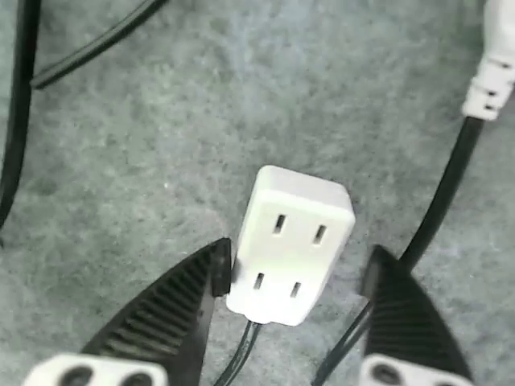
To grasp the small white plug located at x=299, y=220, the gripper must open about 3.1 centimetres.
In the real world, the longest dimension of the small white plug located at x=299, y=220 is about 5.4 centimetres.
